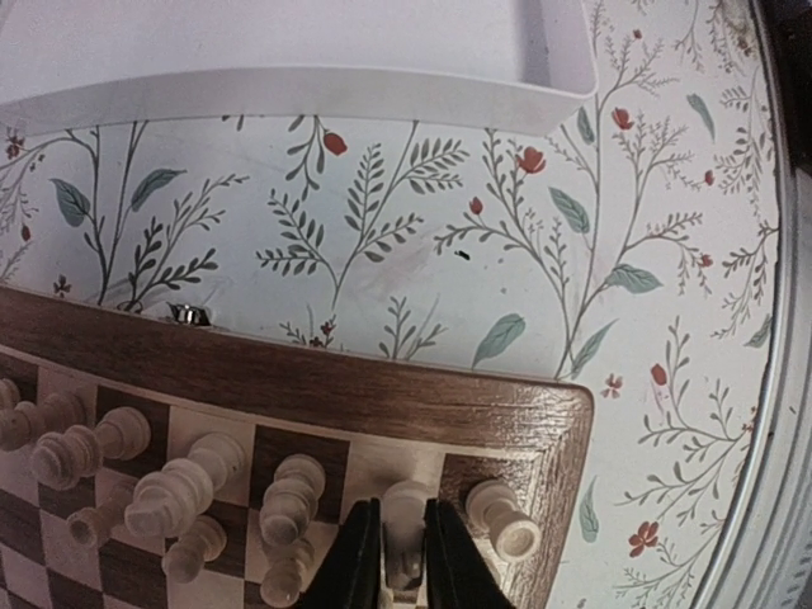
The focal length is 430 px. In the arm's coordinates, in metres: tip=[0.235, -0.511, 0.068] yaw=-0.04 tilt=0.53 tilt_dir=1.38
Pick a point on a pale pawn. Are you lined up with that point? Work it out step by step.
Pale pawn: pixel (175, 494)
Where the gripper would land: (403, 517)
Offset right in the picture ≈ -0.052 m
Offset up in the picture ≈ 0.007 m
Picture right, in the arm's axes = (cos(yaw), sin(yaw)) = (cos(-0.04), sin(-0.04)) = (0.999, -0.040)
Picture up, in the arm's axes = (-sin(yaw), cos(yaw)) = (0.040, 0.999)
Move = offset right × picture right + offset up × picture up = -0.052 × (0.999, -0.040) + 0.007 × (0.040, 0.999) = (-0.052, 0.009) m
Goal = tip + move = (0.235, -0.511) + (-0.052, 0.009) = (0.183, -0.502) m
Length of the move = √((-0.052)² + 0.009²) = 0.053 m
Lined up (within 0.02 m)? 0.053 ≥ 0.02, so no
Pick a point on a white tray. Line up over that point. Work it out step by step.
White tray: pixel (503, 64)
Where the gripper would land: (403, 517)
Offset right in the picture ≈ 0.050 m
Offset up in the picture ≈ 0.160 m
Picture right, in the arm's axes = (cos(yaw), sin(yaw)) = (cos(-0.04), sin(-0.04)) = (0.999, -0.040)
Picture up, in the arm's axes = (-sin(yaw), cos(yaw)) = (0.040, 0.999)
Move = offset right × picture right + offset up × picture up = 0.050 × (0.999, -0.040) + 0.160 × (0.040, 0.999) = (0.056, 0.158) m
Goal = tip + move = (0.235, -0.511) + (0.056, 0.158) = (0.291, -0.353) m
Length of the move = √(0.056² + 0.158²) = 0.168 m
Lined up already (within 0.02 m)? 0.168 ≥ 0.02, so no
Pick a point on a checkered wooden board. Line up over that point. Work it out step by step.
Checkered wooden board: pixel (117, 577)
Where the gripper would land: (403, 517)
Offset right in the picture ≈ -0.108 m
Offset up in the picture ≈ -0.054 m
Picture right, in the arm's axes = (cos(yaw), sin(yaw)) = (cos(-0.04), sin(-0.04)) = (0.999, -0.040)
Picture up, in the arm's axes = (-sin(yaw), cos(yaw)) = (0.040, 0.999)
Move = offset right × picture right + offset up × picture up = -0.108 × (0.999, -0.040) + (-0.054) × (0.040, 0.999) = (-0.110, -0.050) m
Goal = tip + move = (0.235, -0.511) + (-0.110, -0.050) = (0.125, -0.561) m
Length of the move = √((-0.110)² + (-0.050)²) = 0.121 m
Lined up already (within 0.02 m)? 0.121 ≥ 0.02, so no
